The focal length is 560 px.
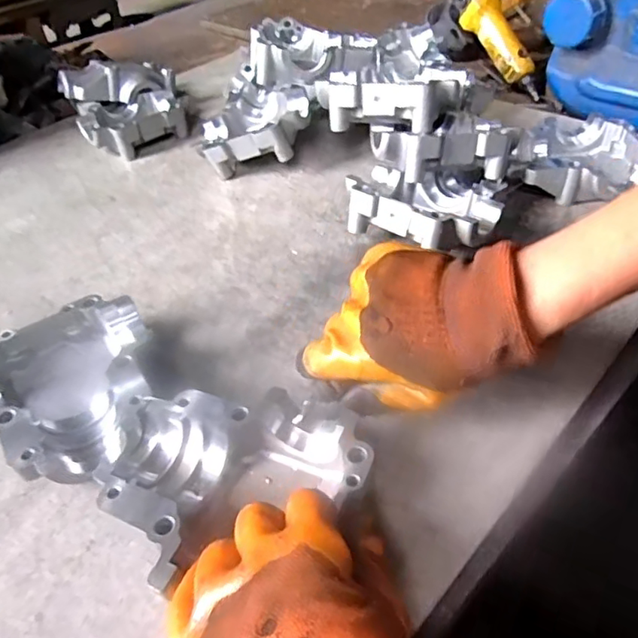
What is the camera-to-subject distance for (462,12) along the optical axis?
2.650 ft

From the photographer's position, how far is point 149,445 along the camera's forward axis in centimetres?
35.2

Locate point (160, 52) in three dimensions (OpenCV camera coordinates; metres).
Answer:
(-0.293, -0.493, 1.028)

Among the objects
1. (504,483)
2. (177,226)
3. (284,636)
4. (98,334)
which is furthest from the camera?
(177,226)

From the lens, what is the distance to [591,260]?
29.4 centimetres

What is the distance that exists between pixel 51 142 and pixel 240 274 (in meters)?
0.43

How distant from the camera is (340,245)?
1.794 feet

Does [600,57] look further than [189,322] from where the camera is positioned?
Yes

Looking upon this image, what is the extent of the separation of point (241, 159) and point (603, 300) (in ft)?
1.48

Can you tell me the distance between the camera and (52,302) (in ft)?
1.68

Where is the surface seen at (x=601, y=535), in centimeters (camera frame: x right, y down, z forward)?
(34.8, 26.7, 68.6)

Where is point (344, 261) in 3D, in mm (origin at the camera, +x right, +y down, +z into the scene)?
(25, -55, 530)

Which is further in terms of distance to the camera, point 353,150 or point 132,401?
point 353,150

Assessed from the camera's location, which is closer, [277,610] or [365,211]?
[277,610]

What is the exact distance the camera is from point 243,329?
1.532ft

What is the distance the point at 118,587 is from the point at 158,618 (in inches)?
1.31

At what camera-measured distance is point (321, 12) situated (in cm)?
113.0

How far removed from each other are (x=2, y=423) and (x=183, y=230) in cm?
28.6

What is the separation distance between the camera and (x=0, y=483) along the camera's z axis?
15.00 inches

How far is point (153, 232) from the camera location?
592mm

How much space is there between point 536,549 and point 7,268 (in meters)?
0.70

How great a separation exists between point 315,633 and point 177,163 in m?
0.60

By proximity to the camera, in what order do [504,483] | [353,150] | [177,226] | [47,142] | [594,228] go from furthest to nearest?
[47,142]
[353,150]
[177,226]
[504,483]
[594,228]
